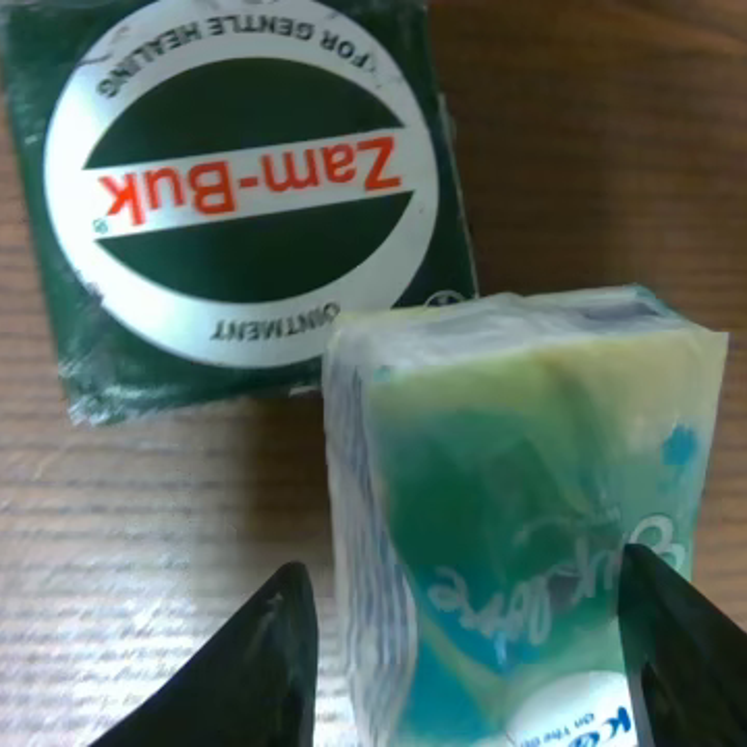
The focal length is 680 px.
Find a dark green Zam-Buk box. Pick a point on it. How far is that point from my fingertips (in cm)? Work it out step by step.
Where the fingertips would meet: pixel (449, 618), depth ≈ 9.5 cm
Dark green Zam-Buk box: pixel (233, 144), depth ≈ 9.8 cm
Forward = object depth − fingertip depth = 9.8 − 9.5 = 0.3 cm
Right of the fingertips ≈ -3.2 cm
Down from the fingertips ≈ -6.8 cm
Total distance = √(forward² + right² + down²) = √(0.3² + (-3.2)² + (-6.8)²) = 7.5 cm
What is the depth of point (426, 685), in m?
0.09
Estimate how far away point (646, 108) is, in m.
0.14
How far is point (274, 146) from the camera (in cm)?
9.9
